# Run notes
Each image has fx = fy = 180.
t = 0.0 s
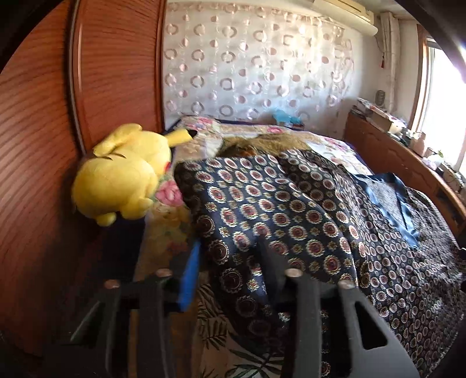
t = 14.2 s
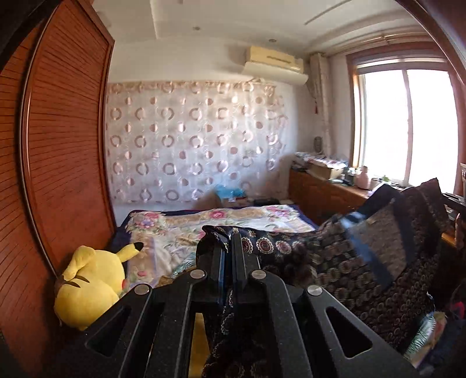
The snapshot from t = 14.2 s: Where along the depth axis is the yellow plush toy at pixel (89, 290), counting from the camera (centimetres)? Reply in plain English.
37.6 centimeters.

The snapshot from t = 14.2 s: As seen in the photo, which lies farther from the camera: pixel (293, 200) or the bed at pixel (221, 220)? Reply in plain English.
That would be pixel (293, 200).

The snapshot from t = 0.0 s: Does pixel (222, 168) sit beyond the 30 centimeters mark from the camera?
nope

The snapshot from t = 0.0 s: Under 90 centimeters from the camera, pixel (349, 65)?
nope

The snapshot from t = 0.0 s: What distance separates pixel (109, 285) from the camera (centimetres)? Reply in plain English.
It's 6.0 centimeters away.

